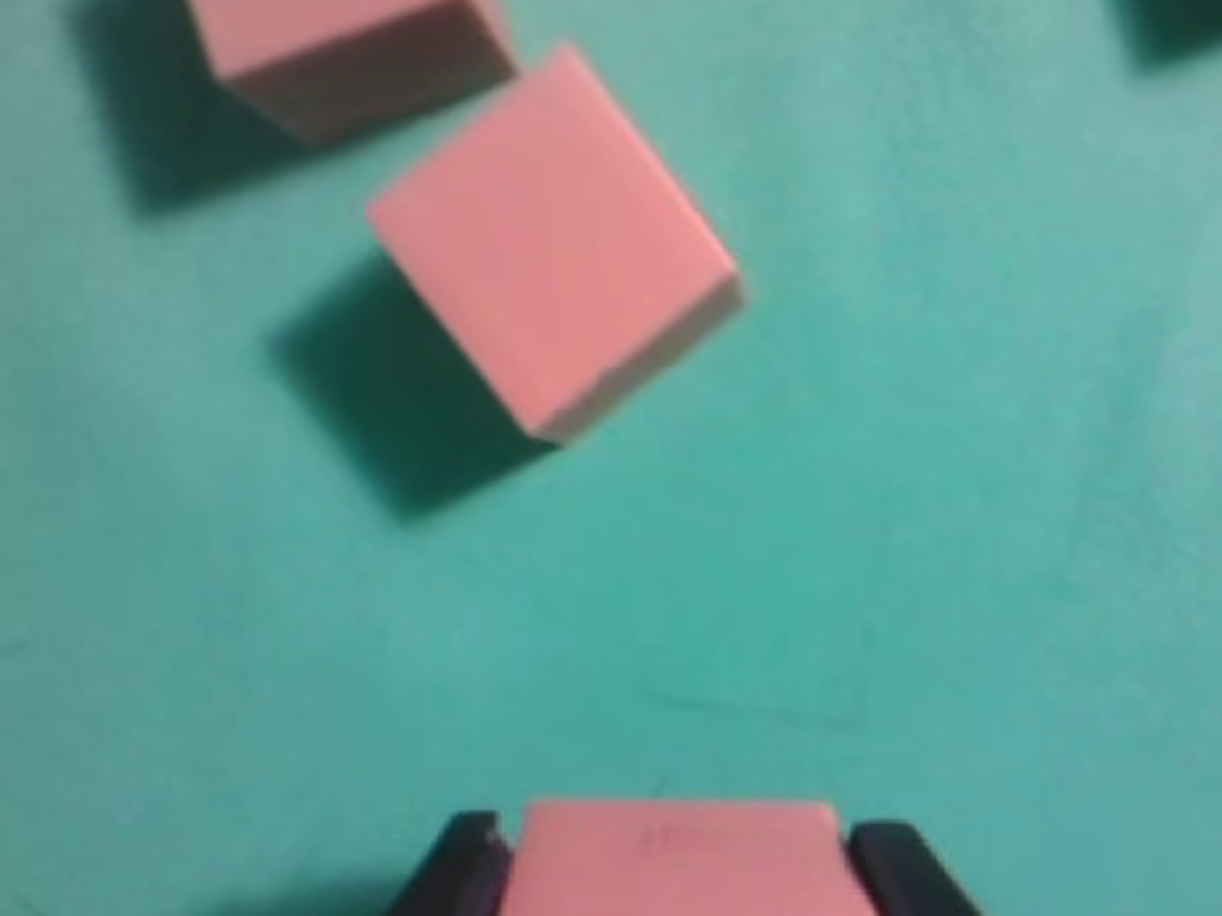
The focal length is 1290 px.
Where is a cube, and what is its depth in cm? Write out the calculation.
Pixel: (550, 236)
Opposite edges: (452, 331), (663, 169)
Apparent span = sqrt((663 - 452)^2 + (331 - 169)^2) = 266 px
True span ≈ 2.9 cm
Distance = focal length * true span / apparent span = 1290 * 2.9 / 266 = 14.1 cm
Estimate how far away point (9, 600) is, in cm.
17.9
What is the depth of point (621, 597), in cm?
17.3
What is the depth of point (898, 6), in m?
0.168
